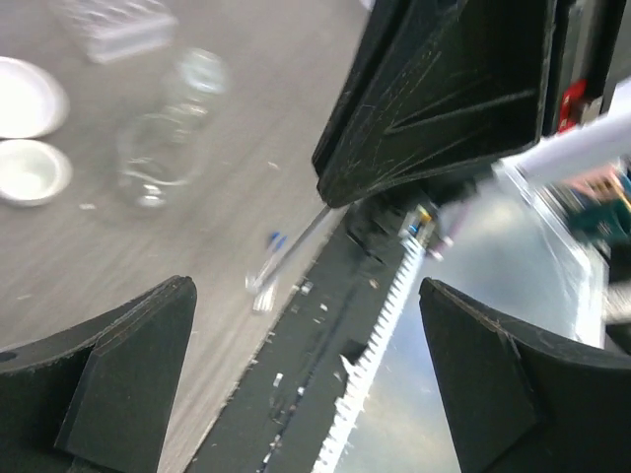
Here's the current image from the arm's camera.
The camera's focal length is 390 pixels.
As for the surface at (x=523, y=76) and the surface at (x=243, y=280), the farther away is the surface at (x=243, y=280).
Along the camera's viewing axis, the surface at (x=173, y=174) is thirty-six centimetres out.
Checking the surface at (x=203, y=181) against the surface at (x=572, y=349), the farther from the camera turns out to be the surface at (x=203, y=181).
From the lens, the surface at (x=322, y=443) is about thirty-seven centimetres away.
The estimated depth of the surface at (x=519, y=442) from the camera is eight centimetres.
In the real scene, the surface at (x=203, y=181) and the surface at (x=572, y=349) are separated by thirty-four centimetres, point to point.
